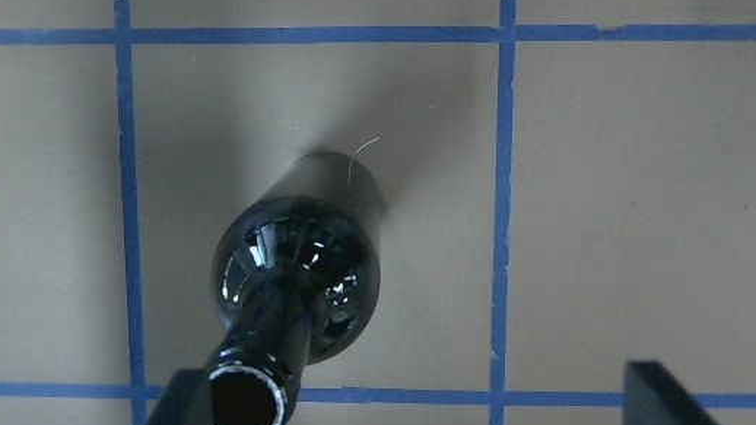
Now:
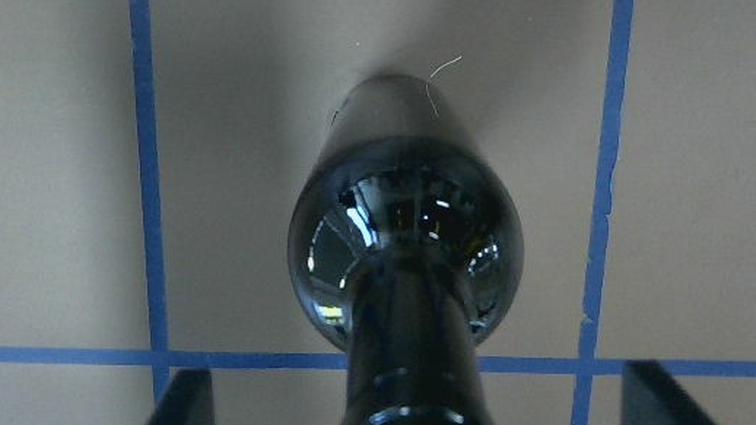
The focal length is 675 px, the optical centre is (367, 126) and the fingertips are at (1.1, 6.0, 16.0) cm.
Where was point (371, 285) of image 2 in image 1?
[253, 297]
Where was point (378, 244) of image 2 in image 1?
[265, 266]
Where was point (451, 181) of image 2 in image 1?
[328, 231]
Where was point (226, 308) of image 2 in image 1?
[193, 348]
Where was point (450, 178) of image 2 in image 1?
[328, 228]
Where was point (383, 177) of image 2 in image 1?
[278, 224]
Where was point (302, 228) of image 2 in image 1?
[219, 264]
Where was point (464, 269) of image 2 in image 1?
[323, 292]
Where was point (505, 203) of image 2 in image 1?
[367, 249]
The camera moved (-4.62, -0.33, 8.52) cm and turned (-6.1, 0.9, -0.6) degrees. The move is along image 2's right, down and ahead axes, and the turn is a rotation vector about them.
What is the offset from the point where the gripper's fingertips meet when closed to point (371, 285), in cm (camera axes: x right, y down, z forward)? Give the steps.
Match in image 1: (253, 297)
Lens distortion: small
Without the rotation = (253, 297) rotated by (6.1, -0.9, 0.6) degrees = (243, 221)
Disparity in x = 243 - 371 = -128 px
Pixels from centre = 243 - 367 = -124 px
Depth = (focal length · move right - pixels from centre · move ahead) / disparity = (675 · (-4.62) - (-124) · 8.52) / (-128) = (-3118.5 - (-1056.48)) / (-128) = -2062.02 / (-128) = 16.1 cm
Right of the camera = (x - centre x) · depth / focal length = (371 - 367) · 16.1 / 675 = 0.1 cm
Down from the camera = (y - centre y) · depth / focal length = (285 - 126) · 16.1 / 675 = 3.8 cm
Offset = (right, down, depth) - fingertips = (0.1, 3.8, 16.1) - (1.1, 6.0, 16.0) = (-1.0, -2.2, 0.1) cm
Between the fingers? no
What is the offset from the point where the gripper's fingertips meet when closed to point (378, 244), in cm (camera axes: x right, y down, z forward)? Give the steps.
Match in image 1: (265, 266)
Lens distortion: small
Without the rotation = (265, 266) rotated by (6.1, -0.9, 0.6) degrees = (255, 192)
Disparity in x = 255 - 378 = -123 px
Pixels from centre = 255 - 367 = -112 px
Depth = (focal length · move right - pixels from centre · move ahead) / disparity = (675 · (-4.62) - (-112) · 8.52) / (-123) = (-3118.5 - (-954.24)) / (-123) = -2164.26 / (-123) = 17.6 cm
Right of the camera = (x - centre x) · depth / focal length = (378 - 367) · 17.6 / 675 = 0.3 cm
Down from the camera = (y - centre y) · depth / focal length = (244 - 126) · 17.6 / 675 = 3.1 cm
Offset = (right, down, depth) - fingertips = (0.3, 3.1, 17.6) - (1.1, 6.0, 16.0) = (-0.8, -2.9, 1.6) cm
Between the fingers? no
